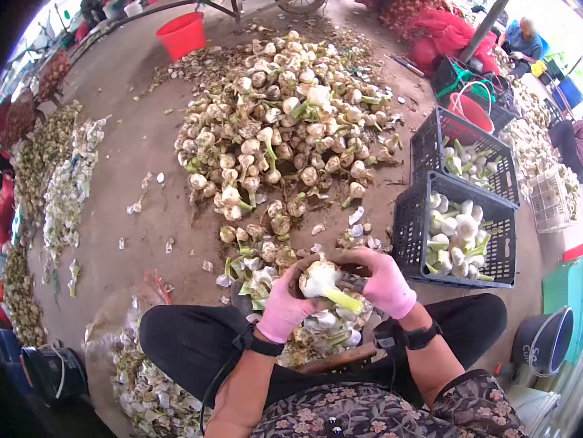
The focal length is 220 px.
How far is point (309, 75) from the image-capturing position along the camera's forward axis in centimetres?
66.5

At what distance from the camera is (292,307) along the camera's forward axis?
30.9 centimetres

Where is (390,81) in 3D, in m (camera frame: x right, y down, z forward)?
(0.503, -0.723, 0.925)

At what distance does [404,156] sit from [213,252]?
81.0 centimetres

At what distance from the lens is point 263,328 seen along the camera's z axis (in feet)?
0.980

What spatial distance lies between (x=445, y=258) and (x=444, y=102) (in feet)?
2.793

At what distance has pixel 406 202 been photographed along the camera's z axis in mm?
679

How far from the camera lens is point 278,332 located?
0.977 ft

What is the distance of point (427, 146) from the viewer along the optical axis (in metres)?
0.674

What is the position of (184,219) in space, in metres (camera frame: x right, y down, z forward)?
(-0.394, 0.002, 0.755)

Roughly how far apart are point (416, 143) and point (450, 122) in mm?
173

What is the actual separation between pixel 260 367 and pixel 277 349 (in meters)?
0.042

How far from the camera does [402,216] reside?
2.254 ft

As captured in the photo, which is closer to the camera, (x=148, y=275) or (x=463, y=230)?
(x=463, y=230)

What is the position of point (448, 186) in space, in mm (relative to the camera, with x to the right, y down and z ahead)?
(472, -97, 549)

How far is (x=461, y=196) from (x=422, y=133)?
0.996ft

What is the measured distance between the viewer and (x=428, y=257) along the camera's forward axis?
592 mm

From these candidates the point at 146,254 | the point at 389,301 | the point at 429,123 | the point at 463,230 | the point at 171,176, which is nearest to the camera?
the point at 389,301

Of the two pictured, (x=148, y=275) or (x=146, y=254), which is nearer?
(x=148, y=275)

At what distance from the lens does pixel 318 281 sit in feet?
1.049

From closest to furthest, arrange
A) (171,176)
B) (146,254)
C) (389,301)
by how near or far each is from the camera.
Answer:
1. (389,301)
2. (146,254)
3. (171,176)

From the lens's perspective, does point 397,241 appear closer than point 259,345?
No

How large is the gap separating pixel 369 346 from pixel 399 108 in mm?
977
